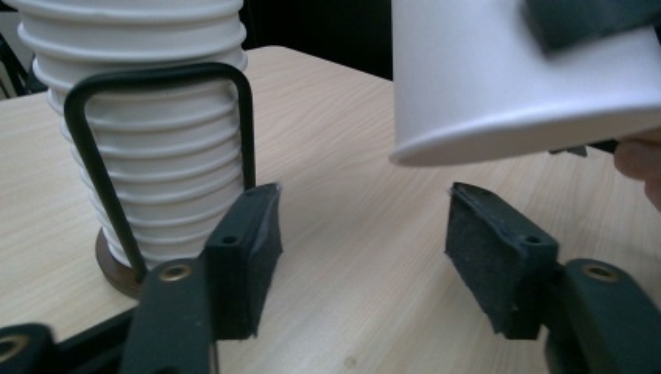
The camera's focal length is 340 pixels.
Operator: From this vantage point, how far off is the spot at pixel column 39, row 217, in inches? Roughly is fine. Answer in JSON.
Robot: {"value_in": 9}
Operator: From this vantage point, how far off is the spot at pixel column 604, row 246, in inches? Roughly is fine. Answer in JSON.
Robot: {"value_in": 10}
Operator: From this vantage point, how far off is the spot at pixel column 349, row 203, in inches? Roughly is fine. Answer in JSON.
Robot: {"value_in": 11}
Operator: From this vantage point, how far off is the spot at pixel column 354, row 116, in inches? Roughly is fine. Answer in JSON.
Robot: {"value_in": 16}
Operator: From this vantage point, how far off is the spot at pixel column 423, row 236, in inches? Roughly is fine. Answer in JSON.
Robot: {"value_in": 10}
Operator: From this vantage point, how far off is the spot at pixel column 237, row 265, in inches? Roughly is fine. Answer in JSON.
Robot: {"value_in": 3}
